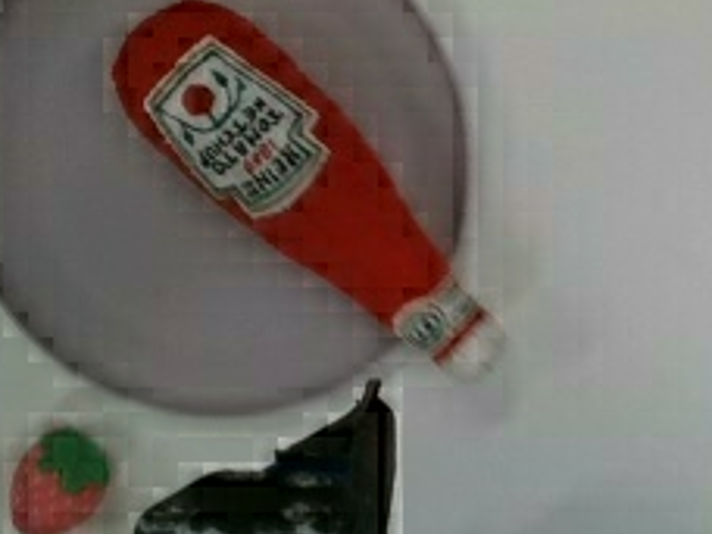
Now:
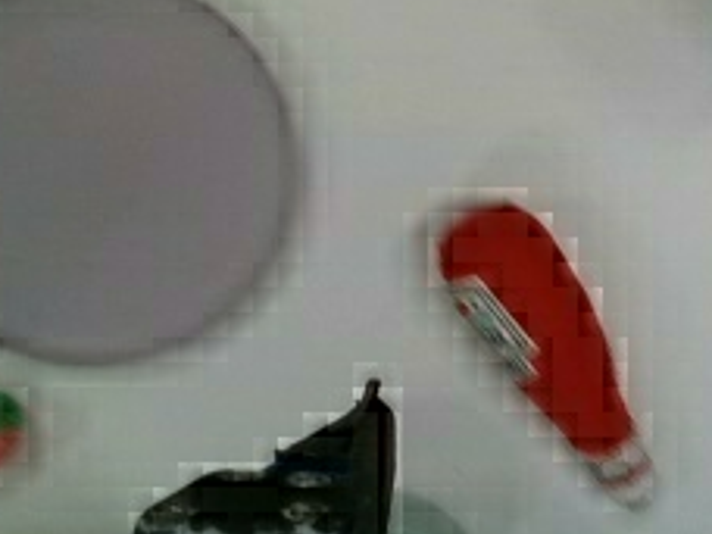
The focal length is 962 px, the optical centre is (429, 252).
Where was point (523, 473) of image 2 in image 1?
hidden
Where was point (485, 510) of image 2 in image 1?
out of view
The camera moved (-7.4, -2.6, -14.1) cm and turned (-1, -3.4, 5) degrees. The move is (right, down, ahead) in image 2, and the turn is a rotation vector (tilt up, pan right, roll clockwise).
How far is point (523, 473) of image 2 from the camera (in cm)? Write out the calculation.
Match in image 1: hidden, so can't triangulate
Depth: about 56.7 cm
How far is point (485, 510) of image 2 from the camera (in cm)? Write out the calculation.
Match in image 1: out of view, so can't triangulate
Depth: about 56.6 cm
